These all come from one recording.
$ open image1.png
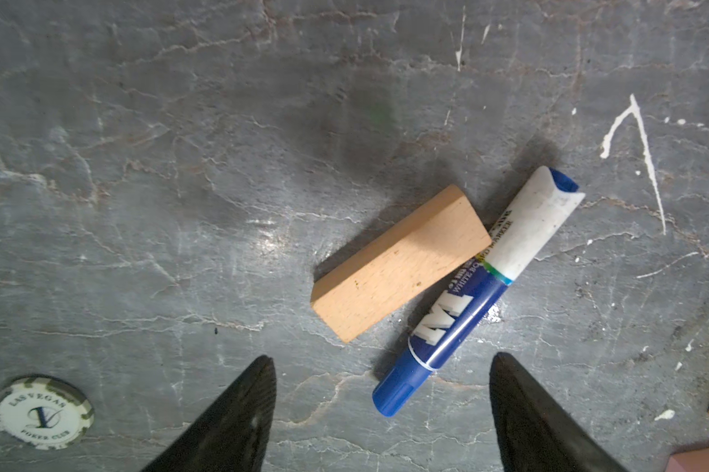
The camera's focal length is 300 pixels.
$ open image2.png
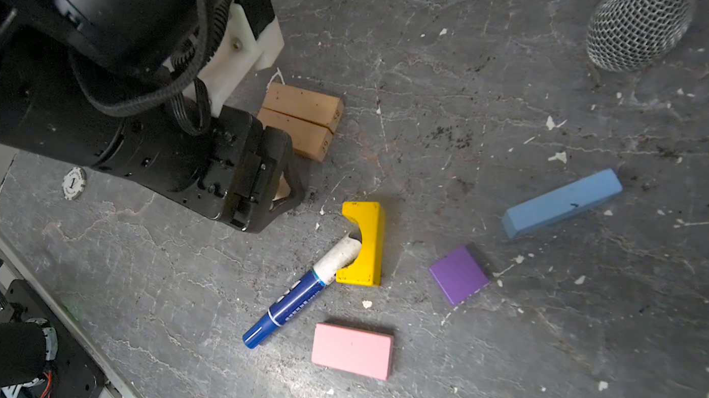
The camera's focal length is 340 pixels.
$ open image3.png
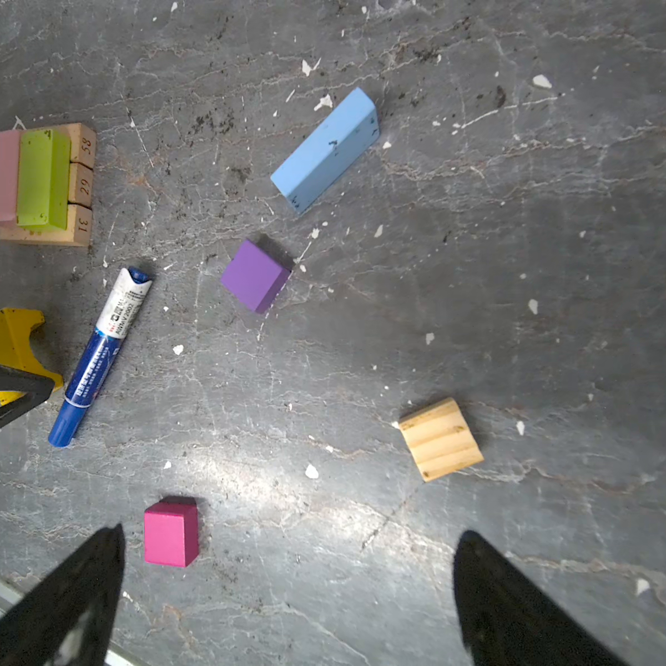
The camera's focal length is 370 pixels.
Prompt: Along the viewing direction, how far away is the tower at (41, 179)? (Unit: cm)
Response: around 24.8 centimetres

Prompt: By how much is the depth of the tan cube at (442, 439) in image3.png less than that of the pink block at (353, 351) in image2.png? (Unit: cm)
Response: 7.3 centimetres

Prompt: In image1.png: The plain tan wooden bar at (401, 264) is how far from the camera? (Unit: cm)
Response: around 12.3 centimetres

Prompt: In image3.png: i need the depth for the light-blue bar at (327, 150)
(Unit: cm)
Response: around 19.0 centimetres

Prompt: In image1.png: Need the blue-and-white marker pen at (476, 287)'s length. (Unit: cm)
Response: around 13.1 centimetres

